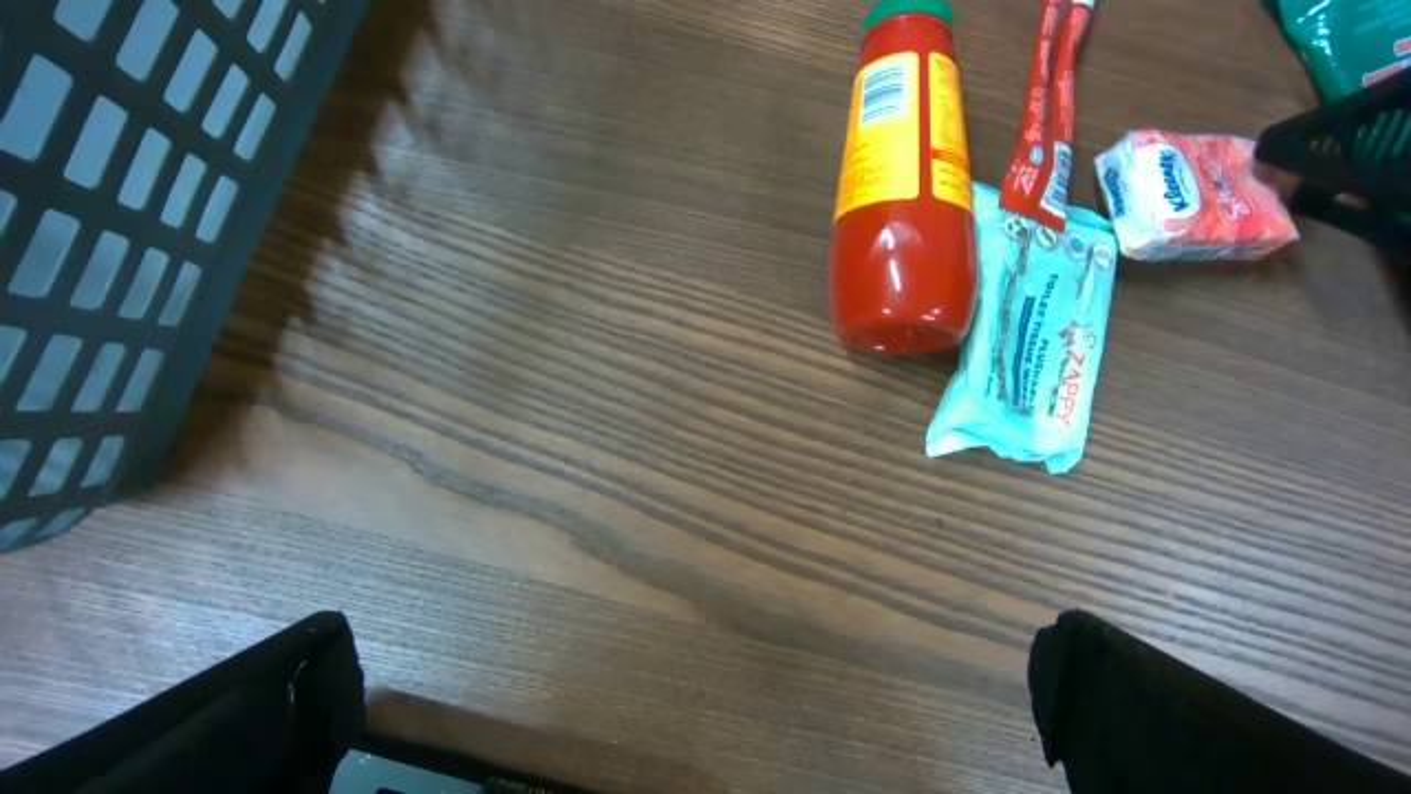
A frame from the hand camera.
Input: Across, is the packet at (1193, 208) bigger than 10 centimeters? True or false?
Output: false
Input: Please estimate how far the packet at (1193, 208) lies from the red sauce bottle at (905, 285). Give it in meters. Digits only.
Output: 0.139
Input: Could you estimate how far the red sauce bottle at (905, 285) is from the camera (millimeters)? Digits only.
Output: 283
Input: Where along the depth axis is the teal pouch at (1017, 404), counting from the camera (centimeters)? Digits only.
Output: 30.9
